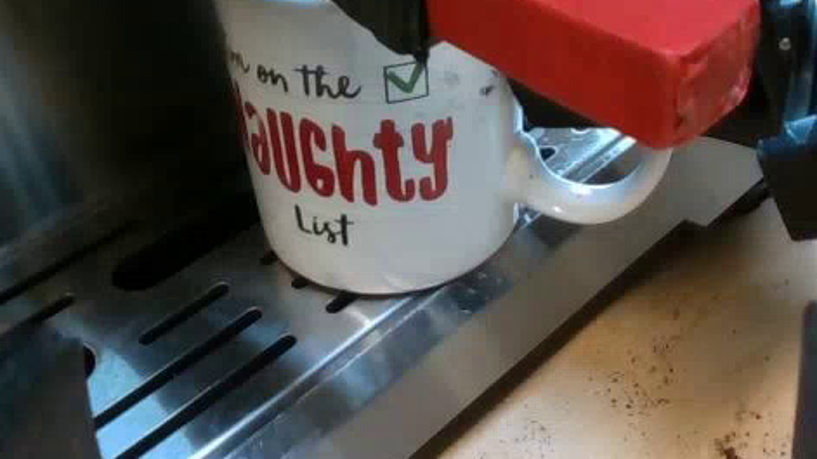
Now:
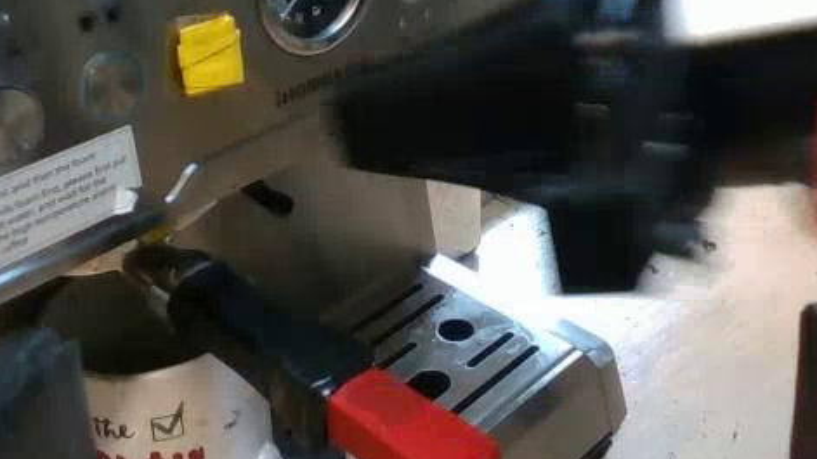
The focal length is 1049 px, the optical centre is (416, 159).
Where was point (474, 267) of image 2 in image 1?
out of view
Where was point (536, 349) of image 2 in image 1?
hidden
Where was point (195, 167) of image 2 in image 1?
out of view
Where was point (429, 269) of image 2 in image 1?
out of view
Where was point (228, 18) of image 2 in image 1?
out of view
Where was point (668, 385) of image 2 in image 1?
out of view
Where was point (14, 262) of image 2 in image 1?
out of view
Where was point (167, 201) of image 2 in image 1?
out of view
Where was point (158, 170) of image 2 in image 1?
out of view
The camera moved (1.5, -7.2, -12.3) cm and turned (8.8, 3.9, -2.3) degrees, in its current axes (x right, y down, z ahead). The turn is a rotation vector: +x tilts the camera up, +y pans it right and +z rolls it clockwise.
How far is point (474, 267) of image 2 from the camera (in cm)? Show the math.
Same point in image 1: out of view, so can't triangulate
Depth ~ 67.2 cm
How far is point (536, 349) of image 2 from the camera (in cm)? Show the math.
Same point in image 1: hidden, so can't triangulate
Depth ~ 51.1 cm
